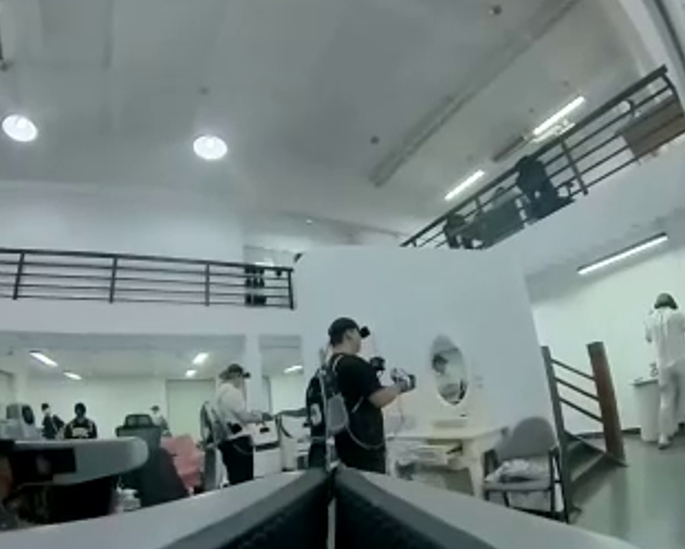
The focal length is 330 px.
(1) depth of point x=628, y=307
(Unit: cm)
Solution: 365.1
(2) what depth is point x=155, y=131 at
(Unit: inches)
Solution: 214.9
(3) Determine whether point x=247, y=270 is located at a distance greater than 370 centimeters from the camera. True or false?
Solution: true
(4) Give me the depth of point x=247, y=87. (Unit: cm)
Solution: 509.5
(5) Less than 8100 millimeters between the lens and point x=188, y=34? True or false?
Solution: true
